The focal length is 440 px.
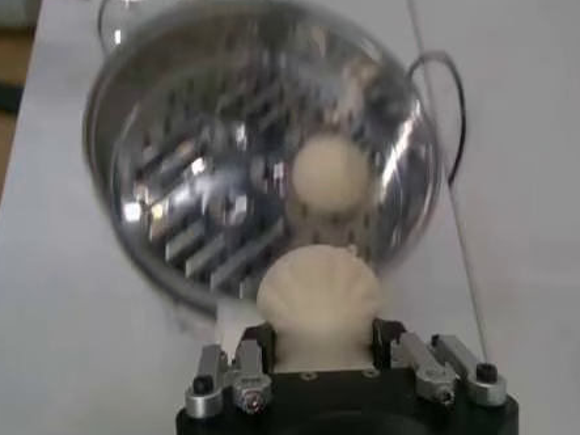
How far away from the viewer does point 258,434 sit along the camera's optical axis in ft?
0.43

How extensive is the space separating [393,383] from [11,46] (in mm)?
1794

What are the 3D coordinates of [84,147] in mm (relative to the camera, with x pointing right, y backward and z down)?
(-150, -322, -51)

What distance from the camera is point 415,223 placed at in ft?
1.14

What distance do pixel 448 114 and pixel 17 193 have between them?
1.945 ft

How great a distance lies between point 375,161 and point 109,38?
44.4 cm

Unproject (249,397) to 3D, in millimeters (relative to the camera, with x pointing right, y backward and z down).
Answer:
(-13, -144, 60)

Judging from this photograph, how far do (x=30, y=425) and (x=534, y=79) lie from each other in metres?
0.85

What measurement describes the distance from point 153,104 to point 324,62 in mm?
181

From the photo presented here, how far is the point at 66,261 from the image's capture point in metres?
0.51

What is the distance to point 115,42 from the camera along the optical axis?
2.082 ft

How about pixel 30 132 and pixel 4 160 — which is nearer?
pixel 30 132

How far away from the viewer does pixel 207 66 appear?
0.46 meters

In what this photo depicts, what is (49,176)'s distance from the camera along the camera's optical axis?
0.55m

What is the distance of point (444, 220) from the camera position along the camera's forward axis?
0.61 metres

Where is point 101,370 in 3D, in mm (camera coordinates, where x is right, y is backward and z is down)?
(-204, -470, 165)

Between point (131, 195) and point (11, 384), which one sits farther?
point (11, 384)

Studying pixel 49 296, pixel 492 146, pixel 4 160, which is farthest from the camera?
pixel 4 160

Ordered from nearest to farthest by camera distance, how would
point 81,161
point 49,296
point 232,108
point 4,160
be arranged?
point 232,108 → point 49,296 → point 81,161 → point 4,160

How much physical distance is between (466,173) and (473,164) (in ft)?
0.07

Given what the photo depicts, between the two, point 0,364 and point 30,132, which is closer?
point 0,364

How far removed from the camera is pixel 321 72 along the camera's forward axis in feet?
1.56

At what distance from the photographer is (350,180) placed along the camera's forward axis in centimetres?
39.1
